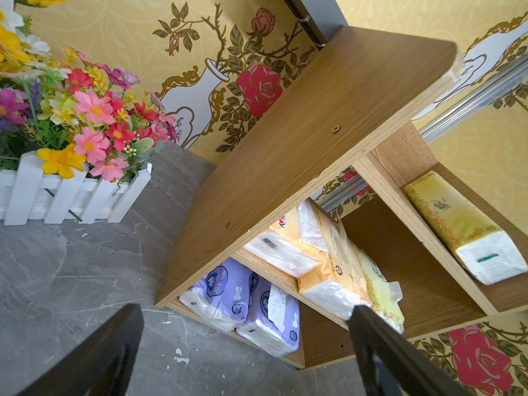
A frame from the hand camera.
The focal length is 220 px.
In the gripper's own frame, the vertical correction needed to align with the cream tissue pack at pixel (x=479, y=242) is 7.3 centimetres down.
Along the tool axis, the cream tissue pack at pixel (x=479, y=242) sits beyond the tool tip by 13.7 centimetres.
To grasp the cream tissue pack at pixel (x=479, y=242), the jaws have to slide right.
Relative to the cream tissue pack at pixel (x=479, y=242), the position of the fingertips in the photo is lower.
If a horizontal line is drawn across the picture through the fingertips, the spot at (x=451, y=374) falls below it.
